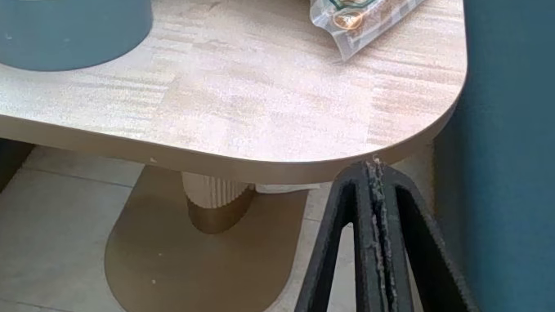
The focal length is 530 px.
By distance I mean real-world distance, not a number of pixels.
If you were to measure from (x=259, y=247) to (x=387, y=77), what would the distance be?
2.630 ft

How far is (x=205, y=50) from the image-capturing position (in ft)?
1.257

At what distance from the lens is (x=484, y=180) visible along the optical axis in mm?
732

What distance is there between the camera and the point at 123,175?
49.22 inches

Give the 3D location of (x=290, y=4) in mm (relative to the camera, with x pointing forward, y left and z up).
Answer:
(434, -12, 120)

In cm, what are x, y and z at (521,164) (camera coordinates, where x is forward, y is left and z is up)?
(74.6, -36.0, -1.2)

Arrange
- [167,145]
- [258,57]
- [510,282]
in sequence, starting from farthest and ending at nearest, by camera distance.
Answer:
[510,282]
[258,57]
[167,145]

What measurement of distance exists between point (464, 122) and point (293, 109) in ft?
1.876

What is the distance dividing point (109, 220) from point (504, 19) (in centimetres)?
91.7

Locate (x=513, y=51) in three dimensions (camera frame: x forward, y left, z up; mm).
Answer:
(947, -433, 192)

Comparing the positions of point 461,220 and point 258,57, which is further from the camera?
point 461,220

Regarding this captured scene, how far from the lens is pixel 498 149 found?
30.18 inches

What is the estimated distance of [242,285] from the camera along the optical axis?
1061 millimetres

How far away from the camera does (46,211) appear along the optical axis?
3.842ft

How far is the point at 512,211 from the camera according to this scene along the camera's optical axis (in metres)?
0.684

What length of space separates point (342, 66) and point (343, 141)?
0.078 metres

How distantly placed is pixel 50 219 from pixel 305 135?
3.219 feet

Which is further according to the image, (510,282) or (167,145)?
(510,282)

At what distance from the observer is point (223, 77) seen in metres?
0.364

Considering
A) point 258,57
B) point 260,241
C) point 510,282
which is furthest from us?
point 260,241

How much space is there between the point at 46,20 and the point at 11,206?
3.181 ft

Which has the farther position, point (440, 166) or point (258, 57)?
point (440, 166)

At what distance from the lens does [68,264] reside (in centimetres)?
108.1
